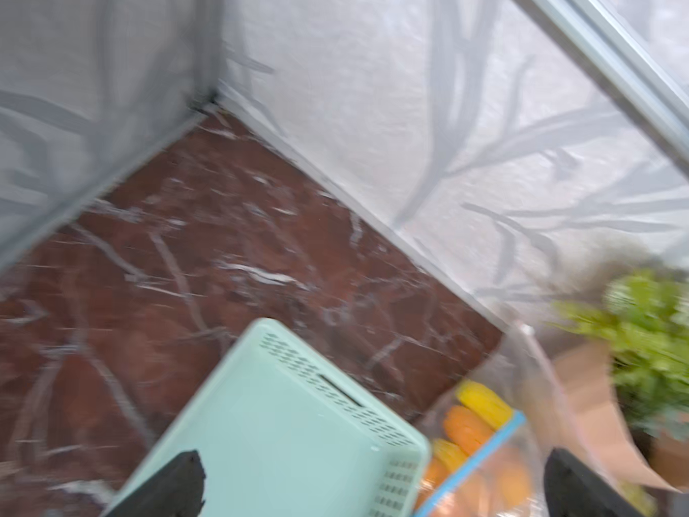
Euclidean the surface at (463, 431)–the surface at (554, 293):
0.28 m
the surface at (635, 20) range from camera:
0.31 m
range to the surface at (463, 431):
0.47 m
depth at the surface at (554, 293):
0.56 m
